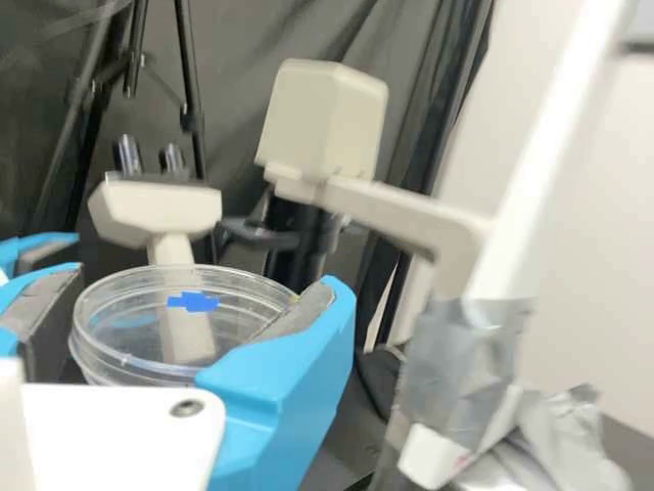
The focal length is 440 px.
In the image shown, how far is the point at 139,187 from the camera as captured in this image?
0.47 metres

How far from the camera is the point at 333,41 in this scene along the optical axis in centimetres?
90.7

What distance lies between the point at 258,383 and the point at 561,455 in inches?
9.60

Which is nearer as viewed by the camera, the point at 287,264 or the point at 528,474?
the point at 528,474

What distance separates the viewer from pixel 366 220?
0.27 m

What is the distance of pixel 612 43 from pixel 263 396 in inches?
9.06

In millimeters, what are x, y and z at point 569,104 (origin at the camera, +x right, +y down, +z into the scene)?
(108, -64, 204)

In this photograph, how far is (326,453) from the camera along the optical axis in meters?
0.34

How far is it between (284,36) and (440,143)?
41.2 centimetres

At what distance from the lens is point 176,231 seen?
0.48m

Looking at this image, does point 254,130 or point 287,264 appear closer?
point 287,264

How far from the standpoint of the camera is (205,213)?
512 mm

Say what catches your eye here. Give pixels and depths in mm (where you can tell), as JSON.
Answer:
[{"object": "clear round petri dish", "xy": [143, 360]}, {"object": "microscope", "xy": [322, 118], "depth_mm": 283}]

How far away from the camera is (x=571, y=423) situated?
0.29 m

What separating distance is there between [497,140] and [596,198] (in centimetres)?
23.8

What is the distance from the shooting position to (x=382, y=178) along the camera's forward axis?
43.02 inches

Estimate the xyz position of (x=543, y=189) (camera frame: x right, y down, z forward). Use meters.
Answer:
(0.095, -0.025, 0.201)

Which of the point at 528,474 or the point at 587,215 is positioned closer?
the point at 528,474
